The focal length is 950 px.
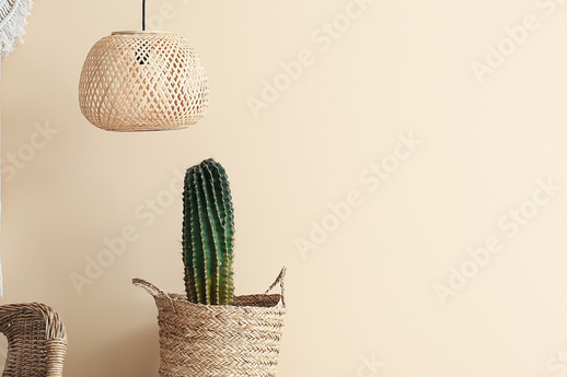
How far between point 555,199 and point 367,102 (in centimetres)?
64

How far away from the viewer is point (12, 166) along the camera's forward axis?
2828mm

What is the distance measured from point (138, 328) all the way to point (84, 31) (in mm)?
913

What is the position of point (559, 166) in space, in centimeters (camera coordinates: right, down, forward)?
(83, -6, 293)

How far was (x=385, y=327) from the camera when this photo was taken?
9.39 feet

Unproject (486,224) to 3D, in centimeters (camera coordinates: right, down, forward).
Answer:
(61, 11, 290)

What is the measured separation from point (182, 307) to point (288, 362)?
580mm

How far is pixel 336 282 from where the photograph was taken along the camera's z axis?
286 cm

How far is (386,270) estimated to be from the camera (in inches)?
113

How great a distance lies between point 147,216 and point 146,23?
589mm

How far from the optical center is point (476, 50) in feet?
9.61

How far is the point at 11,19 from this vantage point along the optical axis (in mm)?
2786

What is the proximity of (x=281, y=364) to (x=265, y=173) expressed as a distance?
1.90ft

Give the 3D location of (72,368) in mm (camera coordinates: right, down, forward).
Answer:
(-628, 539, 2787)

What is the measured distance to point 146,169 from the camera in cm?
286

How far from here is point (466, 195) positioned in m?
2.90

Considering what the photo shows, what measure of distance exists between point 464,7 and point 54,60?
4.11 feet

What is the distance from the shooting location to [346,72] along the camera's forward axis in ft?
9.55
